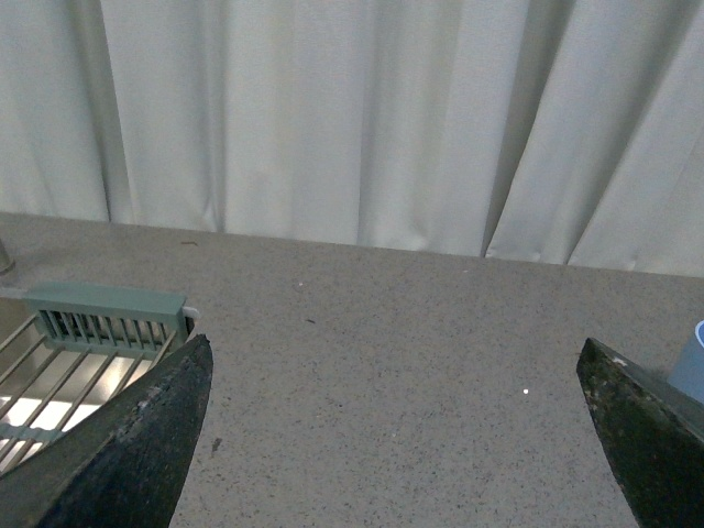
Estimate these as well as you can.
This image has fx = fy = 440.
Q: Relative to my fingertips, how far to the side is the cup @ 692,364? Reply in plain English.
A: 288 millimeters to the right or so.
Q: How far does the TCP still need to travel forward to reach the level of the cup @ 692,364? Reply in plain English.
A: 209 millimeters in the pointing direction.
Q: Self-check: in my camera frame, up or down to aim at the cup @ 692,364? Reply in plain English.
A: Move down in the image.
